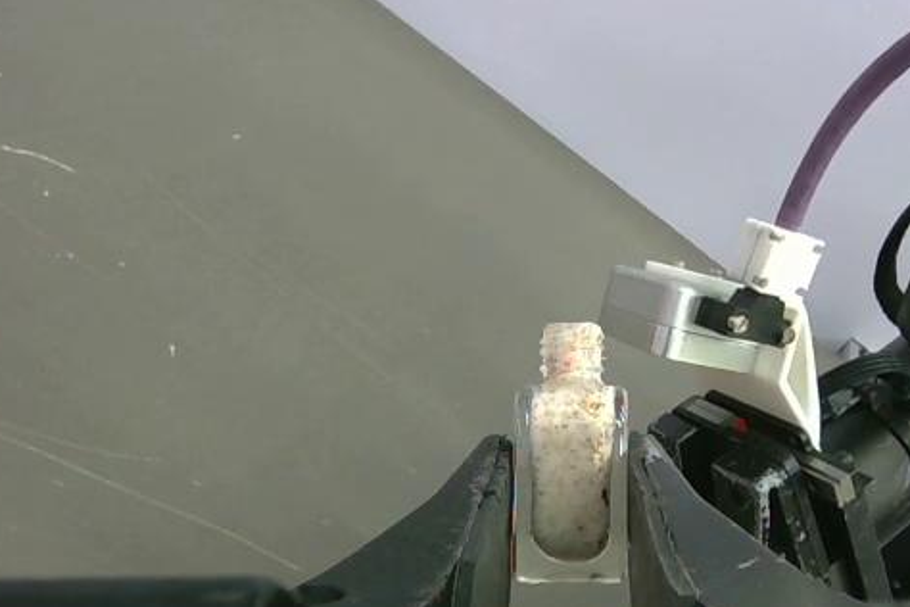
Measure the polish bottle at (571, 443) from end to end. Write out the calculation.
Physical span ≈ 4.7 cm
Edges: (571, 323), (571, 581)
Span in the image = 581 − 323 = 258 px
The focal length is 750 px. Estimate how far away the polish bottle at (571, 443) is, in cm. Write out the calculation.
Distance = focal length × physical span ÷ span in the image = 750 × 4.7 ÷ 258 = 13.7 cm
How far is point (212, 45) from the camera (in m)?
0.522
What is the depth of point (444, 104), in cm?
65.2
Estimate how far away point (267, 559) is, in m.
0.295
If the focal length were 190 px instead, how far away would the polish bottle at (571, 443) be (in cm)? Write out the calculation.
Distance = focal length × physical span ÷ span in the image = 190 × 4.7 ÷ 258 = 3.5 cm
